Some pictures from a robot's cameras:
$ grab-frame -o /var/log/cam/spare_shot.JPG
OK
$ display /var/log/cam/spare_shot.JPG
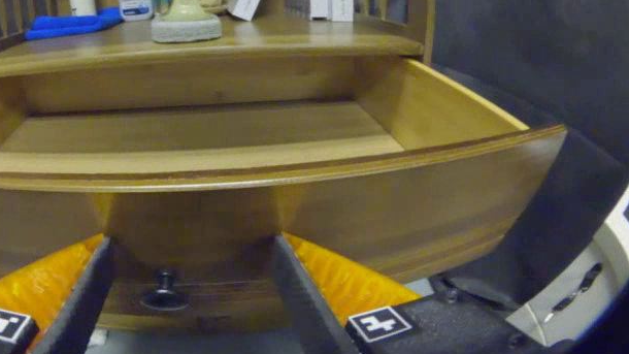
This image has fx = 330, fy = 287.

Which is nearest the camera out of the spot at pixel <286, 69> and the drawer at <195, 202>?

The drawer at <195, 202>.

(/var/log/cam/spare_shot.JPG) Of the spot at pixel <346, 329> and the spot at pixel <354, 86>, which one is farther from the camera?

The spot at pixel <354, 86>.

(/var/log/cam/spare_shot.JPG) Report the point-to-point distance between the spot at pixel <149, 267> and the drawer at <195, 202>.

0.053m.

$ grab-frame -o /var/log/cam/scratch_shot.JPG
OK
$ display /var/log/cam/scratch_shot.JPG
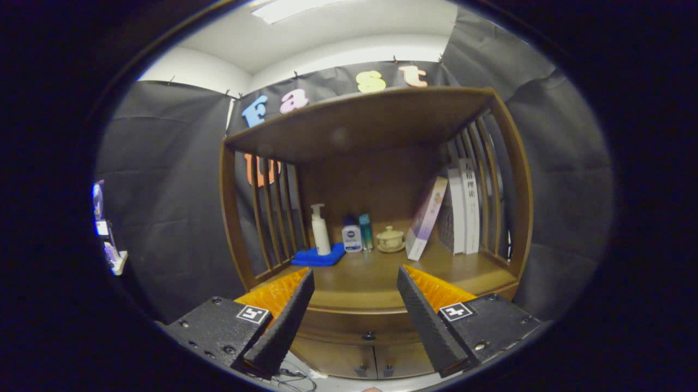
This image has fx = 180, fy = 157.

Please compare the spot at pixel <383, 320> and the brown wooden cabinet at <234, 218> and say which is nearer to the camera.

The spot at pixel <383, 320>.

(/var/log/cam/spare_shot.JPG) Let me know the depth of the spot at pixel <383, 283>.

0.117m.

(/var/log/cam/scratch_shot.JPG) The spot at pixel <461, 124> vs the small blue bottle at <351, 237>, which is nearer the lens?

The spot at pixel <461, 124>.

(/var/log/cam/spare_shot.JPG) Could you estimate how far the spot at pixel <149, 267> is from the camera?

0.139m.

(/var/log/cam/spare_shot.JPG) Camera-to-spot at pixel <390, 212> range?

0.162m.

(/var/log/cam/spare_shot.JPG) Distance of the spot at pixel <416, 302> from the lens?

0.092m.

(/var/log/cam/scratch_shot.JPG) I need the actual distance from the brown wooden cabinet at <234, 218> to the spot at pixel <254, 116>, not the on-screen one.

1.162m.

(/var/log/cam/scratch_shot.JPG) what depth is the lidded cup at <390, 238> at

0.473m.

